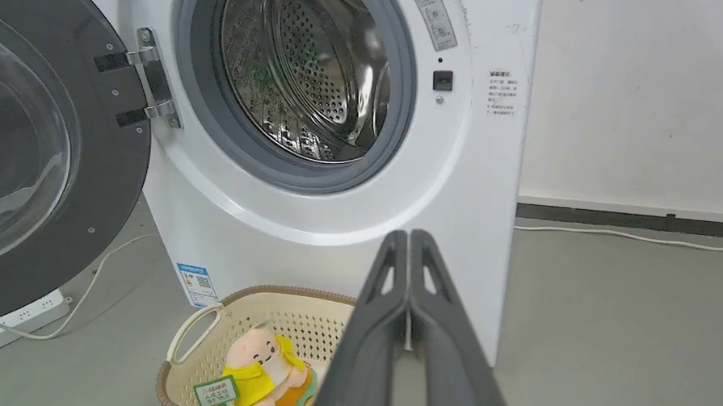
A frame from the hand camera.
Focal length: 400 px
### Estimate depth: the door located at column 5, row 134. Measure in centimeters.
45.9 centimetres

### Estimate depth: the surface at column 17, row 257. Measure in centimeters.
51.8 centimetres

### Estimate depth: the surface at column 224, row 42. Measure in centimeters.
62.4 centimetres

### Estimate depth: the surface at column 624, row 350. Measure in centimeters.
65.1 centimetres

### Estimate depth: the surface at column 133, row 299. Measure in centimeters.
92.8 centimetres

